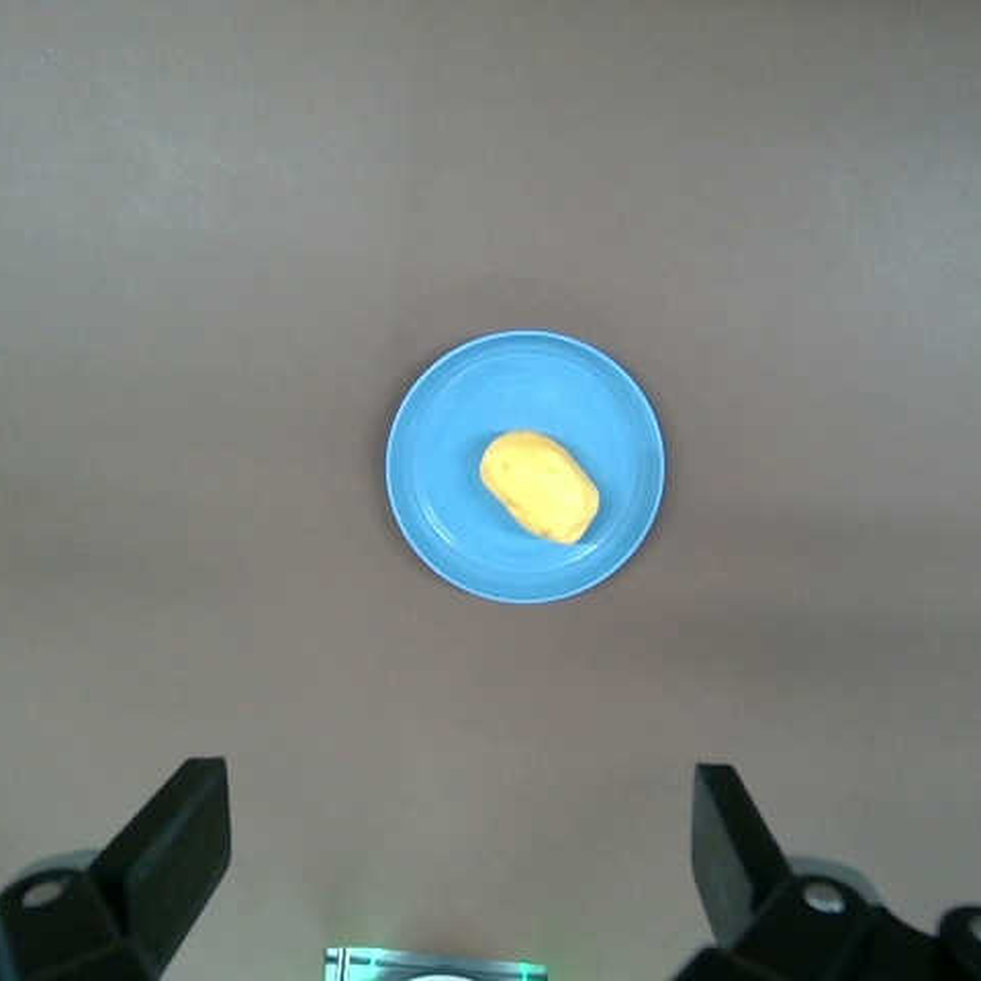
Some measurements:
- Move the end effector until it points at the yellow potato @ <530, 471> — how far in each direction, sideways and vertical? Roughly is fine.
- 2 cm to the right, then 3 cm up
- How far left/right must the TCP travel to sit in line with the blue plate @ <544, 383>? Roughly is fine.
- 3 cm to the right
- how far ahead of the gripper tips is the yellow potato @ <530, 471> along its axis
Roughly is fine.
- about 38 cm
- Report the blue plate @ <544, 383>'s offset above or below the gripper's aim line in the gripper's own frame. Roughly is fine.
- 9 cm up
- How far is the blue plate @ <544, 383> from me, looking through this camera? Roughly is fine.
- about 56 cm
